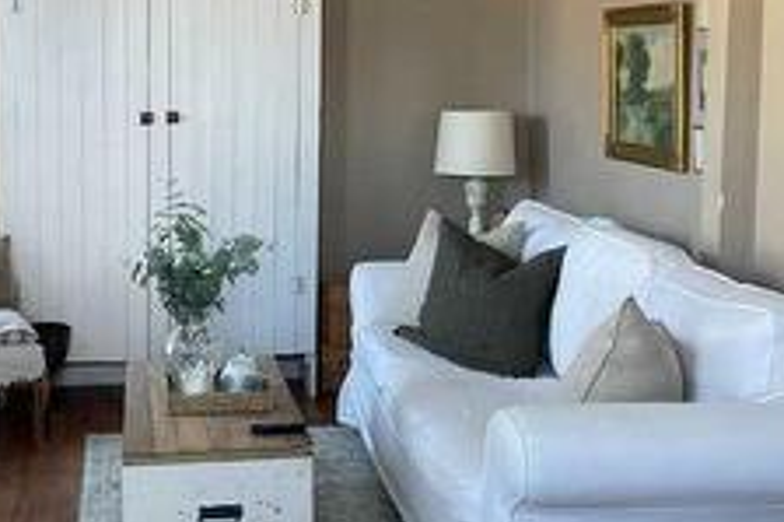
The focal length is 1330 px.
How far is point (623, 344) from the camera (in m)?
3.004
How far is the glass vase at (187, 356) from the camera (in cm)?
361.7
